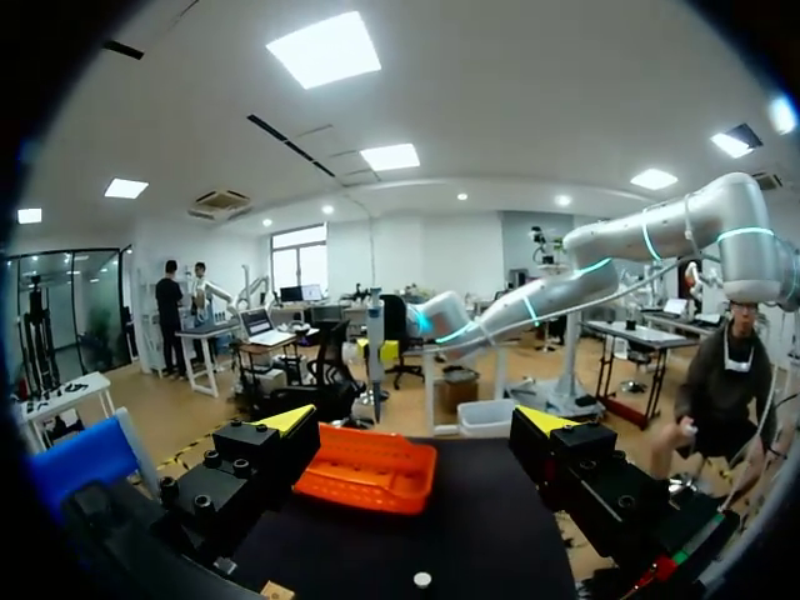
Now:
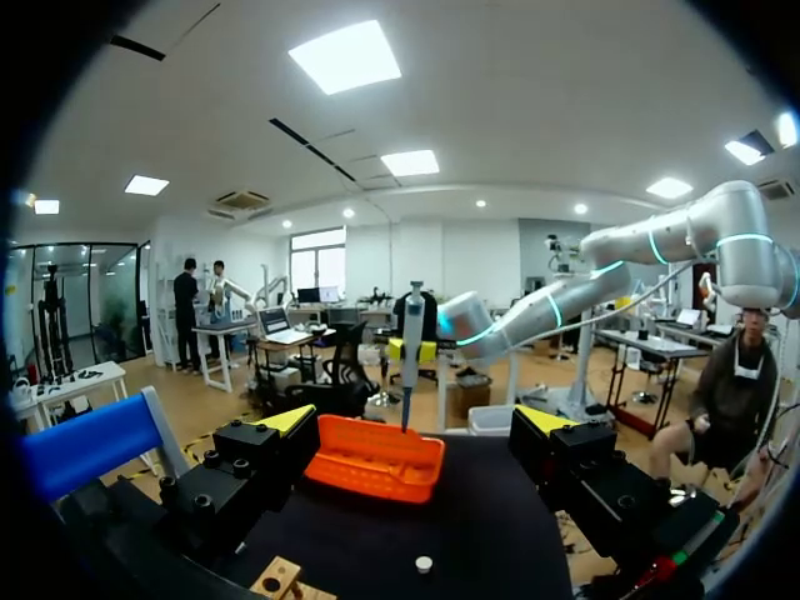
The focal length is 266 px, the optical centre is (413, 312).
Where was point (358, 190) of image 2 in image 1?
[337, 186]
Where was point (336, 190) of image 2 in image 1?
[316, 187]
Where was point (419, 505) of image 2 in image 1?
[412, 516]
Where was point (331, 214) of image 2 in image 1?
[311, 211]
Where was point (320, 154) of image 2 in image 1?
[299, 150]
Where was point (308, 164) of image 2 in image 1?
[287, 161]
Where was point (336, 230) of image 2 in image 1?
[317, 227]
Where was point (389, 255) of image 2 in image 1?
[370, 251]
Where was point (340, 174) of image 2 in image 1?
[319, 170]
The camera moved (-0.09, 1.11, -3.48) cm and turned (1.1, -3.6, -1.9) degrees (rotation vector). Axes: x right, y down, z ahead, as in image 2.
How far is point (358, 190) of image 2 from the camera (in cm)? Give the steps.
Match in image 1: (337, 186)
Lens distortion: too large to triangulate
Depth ≈ 367.8 cm
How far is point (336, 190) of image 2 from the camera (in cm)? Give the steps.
Match in image 1: (316, 187)
Lens distortion: too large to triangulate
Depth ≈ 360.9 cm
